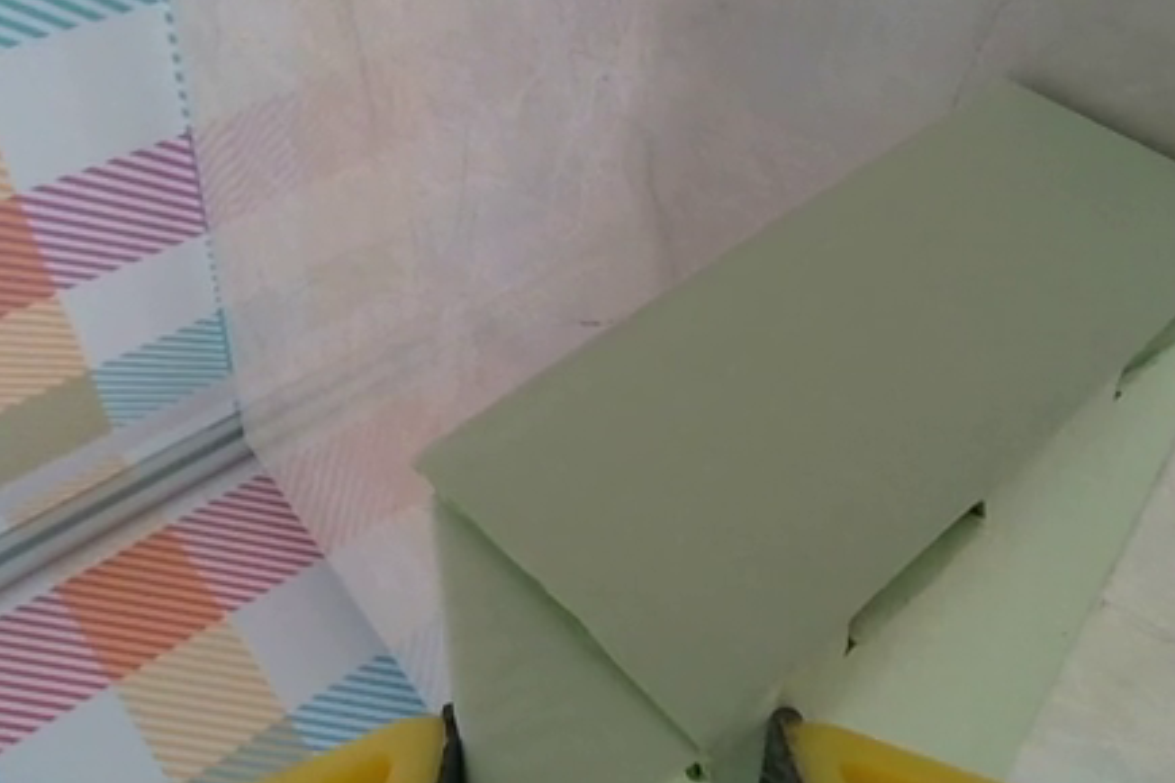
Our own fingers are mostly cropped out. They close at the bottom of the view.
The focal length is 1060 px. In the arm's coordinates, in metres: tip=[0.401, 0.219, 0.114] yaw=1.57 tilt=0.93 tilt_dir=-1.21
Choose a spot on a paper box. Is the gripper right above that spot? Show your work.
Paper box: pixel (887, 373)
Where the gripper would land: (1074, 419)
Error right in the picture ≈ -0.010 m
Error up in the picture ≈ 0.015 m
Picture right, in the arm's axes = (cos(yaw), sin(yaw)) = (cos(1.57), sin(1.57)) = (0.001, 1.000)
Picture up, in the arm's axes = (-sin(yaw), cos(yaw)) = (-1.000, 0.001)
Move = error right * picture right + error up * picture up = -0.010 * (0.001, 1.000) + 0.015 * (-1.000, 0.001) = (-0.015, -0.010) m
Target = tip + move = (0.401, 0.219) + (-0.015, -0.010) = (0.386, 0.209) m
Distance to move = sqrt((-0.015)^2 + (-0.010)^2) = 0.018 m
Lined up (within 0.02 m)? 0.018 < 0.02, so yes
